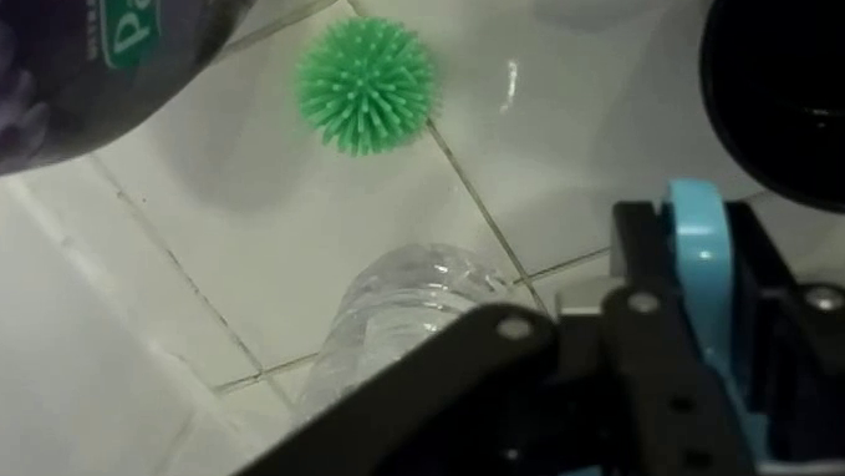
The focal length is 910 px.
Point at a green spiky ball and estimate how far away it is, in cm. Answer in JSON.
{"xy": [365, 69], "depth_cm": 24.7}
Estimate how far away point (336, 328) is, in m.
0.292
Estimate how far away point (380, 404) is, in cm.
10.5
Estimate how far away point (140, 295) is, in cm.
33.0
